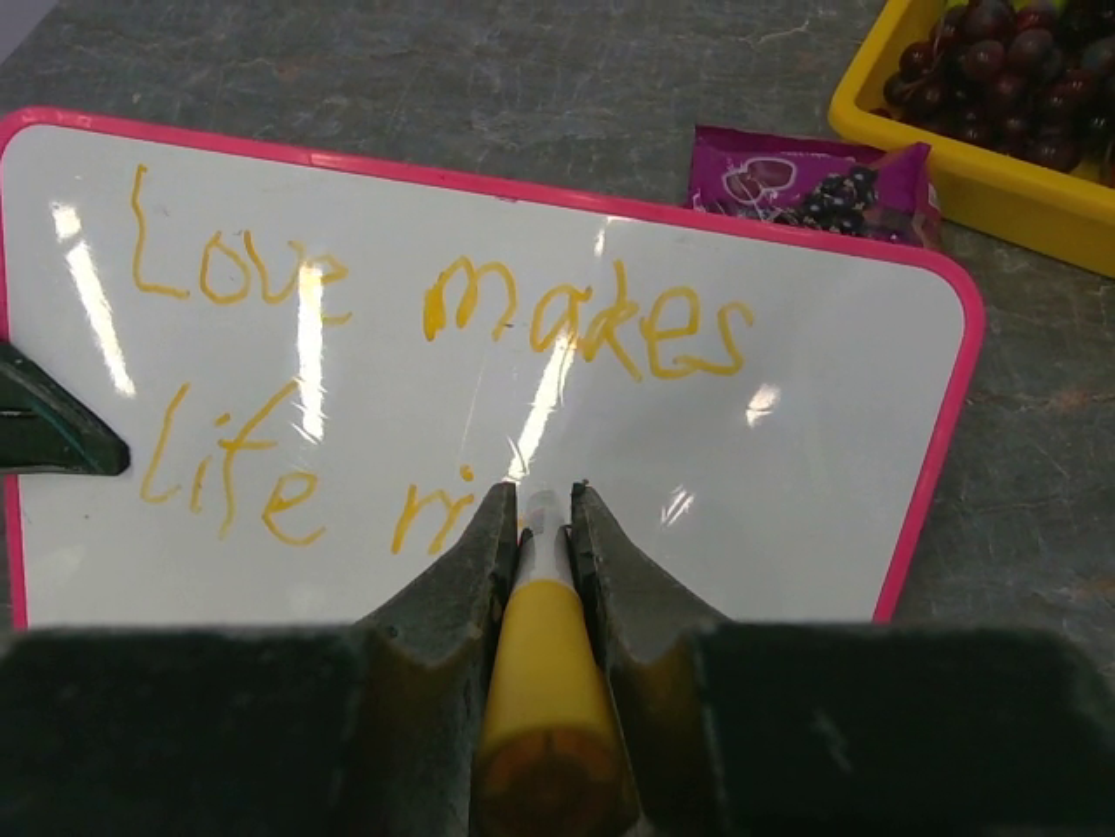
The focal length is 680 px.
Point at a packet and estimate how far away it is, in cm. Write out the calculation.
Location: (814, 183)
Opposite edges: (691, 177), (934, 196)
Apparent size = sqrt((934 - 691)^2 + (196 - 177)^2) = 244 px
True size ≈ 12.5 cm
Distance = focal length * true size / apparent size = 680 * 12.5 / 244 = 34.8 cm
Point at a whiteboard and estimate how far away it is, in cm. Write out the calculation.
Location: (230, 295)
Opposite edges: (45, 367), (972, 361)
Apparent size = sqrt((972 - 45)^2 + (367 - 361)^2) = 927 px
True size ≈ 33.9 cm
Distance = focal length * true size / apparent size = 680 * 33.9 / 927 = 24.9 cm
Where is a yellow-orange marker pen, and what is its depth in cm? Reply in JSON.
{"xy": [551, 762], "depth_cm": 6.3}
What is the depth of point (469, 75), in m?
0.51
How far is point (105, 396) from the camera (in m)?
0.26
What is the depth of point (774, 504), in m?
0.24
